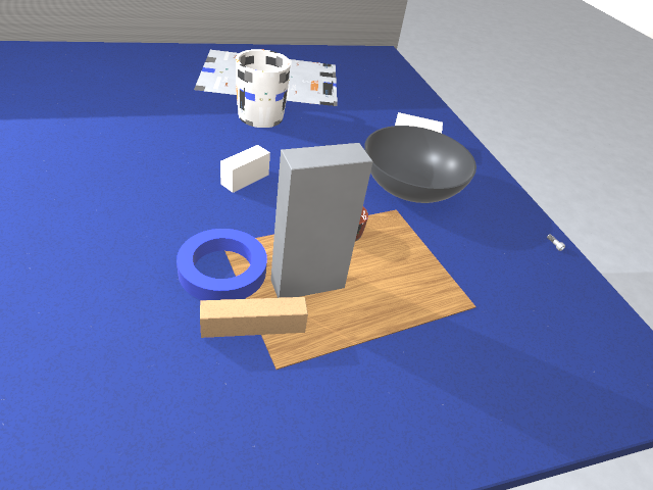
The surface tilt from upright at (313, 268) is 0°.
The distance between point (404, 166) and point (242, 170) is 296 mm.
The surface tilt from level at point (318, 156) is 0°.
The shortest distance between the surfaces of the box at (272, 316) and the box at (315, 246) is 25 mm.
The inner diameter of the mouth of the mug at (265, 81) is 89 mm.
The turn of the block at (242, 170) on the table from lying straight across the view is 49°.
